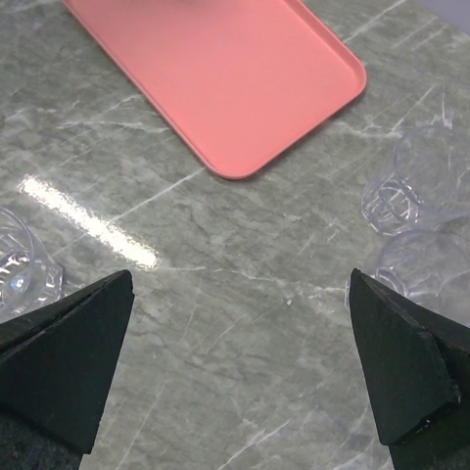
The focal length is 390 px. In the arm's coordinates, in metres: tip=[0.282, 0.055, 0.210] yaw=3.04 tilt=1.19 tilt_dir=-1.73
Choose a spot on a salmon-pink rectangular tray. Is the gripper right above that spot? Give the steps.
Salmon-pink rectangular tray: pixel (243, 73)
Where the gripper would land: (216, 324)
Error right in the picture ≈ 0.020 m
Error up in the picture ≈ 0.265 m
Picture right, in the arm's axes = (cos(yaw), sin(yaw)) = (cos(3.04), sin(3.04)) = (-0.995, 0.101)
Picture up, in the arm's axes = (-sin(yaw), cos(yaw)) = (-0.101, -0.995)
Move = error right * picture right + error up * picture up = 0.020 * (-0.995, 0.101) + 0.265 * (-0.101, -0.995) = (-0.047, -0.262) m
Target = tip + move = (0.282, 0.055) + (-0.047, -0.262) = (0.235, -0.207) m
Distance to move = sqrt((-0.047)^2 + (-0.262)^2) = 0.266 m
Lined up (within 0.02 m)? 0.266 >= 0.02, so no
